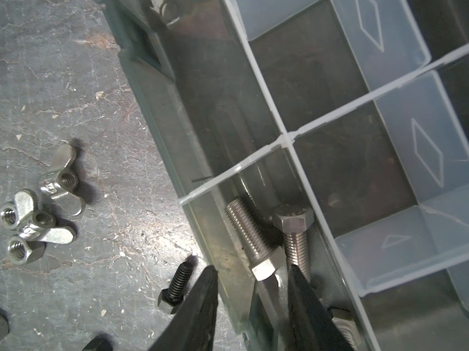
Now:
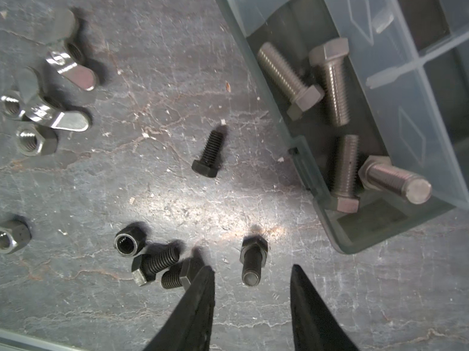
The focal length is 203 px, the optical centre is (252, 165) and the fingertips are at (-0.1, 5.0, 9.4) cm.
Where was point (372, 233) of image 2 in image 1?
out of view
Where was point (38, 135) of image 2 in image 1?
[26, 247]
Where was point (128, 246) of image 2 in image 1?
out of view
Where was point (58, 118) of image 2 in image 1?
[46, 233]
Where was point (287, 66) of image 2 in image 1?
[251, 226]
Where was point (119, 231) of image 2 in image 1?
[87, 344]
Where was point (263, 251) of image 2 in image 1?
out of view
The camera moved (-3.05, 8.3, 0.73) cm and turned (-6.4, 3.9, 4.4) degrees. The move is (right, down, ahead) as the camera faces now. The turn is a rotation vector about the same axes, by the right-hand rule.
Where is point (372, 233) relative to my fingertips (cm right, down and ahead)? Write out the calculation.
Same point in image 1: out of view, so can't triangulate
Depth ≈ 11.9 cm
Right of the camera ≈ 7.1 cm
Down from the camera ≈ 3.7 cm
Offset = (right, down, depth) − fingertips = (7.1, 3.7, 11.9) − (-0.1, 5.0, 9.4) = (7.2, -1.3, 2.5) cm
Would closing now pinch that exact spot? no
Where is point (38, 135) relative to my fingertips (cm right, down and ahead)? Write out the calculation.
Same point in image 1: (26, 247)
Lens distortion: small
With the camera's turn undone = (26, 247) rotated by (6.4, -3.9, -4.4) degrees = (10, 245)
Disparity in y = 245 − 135 = 110 px
Pixels from centre = 245 − 165 = 80 px
Depth = (focal length × move down − pixels from centre × move ahead) ÷ disparity = (203 × 8.3 − 80 × 0.73) ÷ 110 = (1684.9 − 58.4) ÷ 110 = 1626.5 ÷ 110 = 14.8 cm
Right of the camera ≈ -15.7 cm
Down from the camera ≈ -2.0 cm
Offset = (right, down, depth) − fingertips = (-15.7, -2.0, 14.8) − (-0.1, 5.0, 9.4) = (-15.6, -7.0, 5.4) cm
Would closing now pinch that exact spot? no
